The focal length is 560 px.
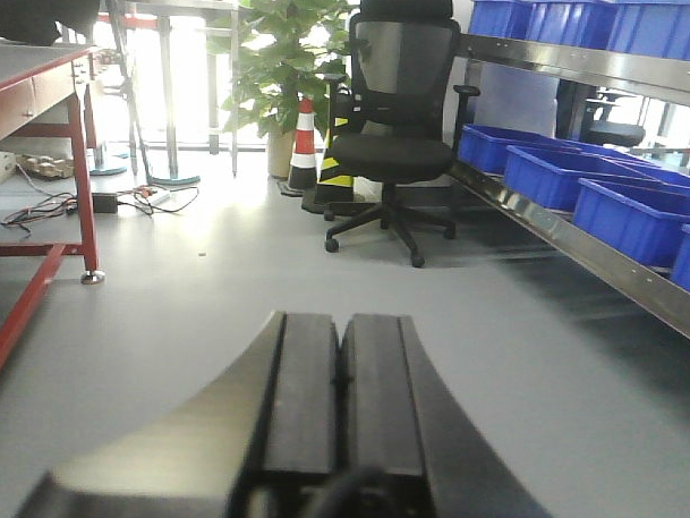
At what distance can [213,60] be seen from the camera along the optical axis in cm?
347.3

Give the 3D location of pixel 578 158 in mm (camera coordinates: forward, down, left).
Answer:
(2330, -417, -959)

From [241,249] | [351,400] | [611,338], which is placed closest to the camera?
[351,400]

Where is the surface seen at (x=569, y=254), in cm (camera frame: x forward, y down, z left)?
(189.1, -1.7, -74.3)

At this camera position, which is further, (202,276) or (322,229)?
(322,229)

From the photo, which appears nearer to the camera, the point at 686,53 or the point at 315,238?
the point at 686,53

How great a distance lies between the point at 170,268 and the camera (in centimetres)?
218.5

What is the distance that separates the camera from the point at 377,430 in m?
0.085

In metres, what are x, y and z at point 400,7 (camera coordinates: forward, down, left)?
(2.439, -1.110, -0.245)

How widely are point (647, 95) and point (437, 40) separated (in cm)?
113.7

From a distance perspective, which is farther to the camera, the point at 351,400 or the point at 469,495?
the point at 351,400

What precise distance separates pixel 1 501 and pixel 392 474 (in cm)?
133.5

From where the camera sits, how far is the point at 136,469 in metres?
0.066

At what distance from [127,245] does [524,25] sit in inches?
72.88

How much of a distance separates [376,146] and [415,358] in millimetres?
2282

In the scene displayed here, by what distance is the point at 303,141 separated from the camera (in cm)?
303.0

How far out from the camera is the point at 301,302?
2.020 metres

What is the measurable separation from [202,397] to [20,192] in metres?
3.089

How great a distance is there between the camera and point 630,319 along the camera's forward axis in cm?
203.1

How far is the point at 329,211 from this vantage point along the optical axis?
278.5 cm

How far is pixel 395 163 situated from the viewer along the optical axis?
2.189 meters

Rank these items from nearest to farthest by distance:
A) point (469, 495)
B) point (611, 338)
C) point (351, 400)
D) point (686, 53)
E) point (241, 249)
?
point (469, 495)
point (351, 400)
point (686, 53)
point (611, 338)
point (241, 249)

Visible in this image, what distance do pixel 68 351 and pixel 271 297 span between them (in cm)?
69.2
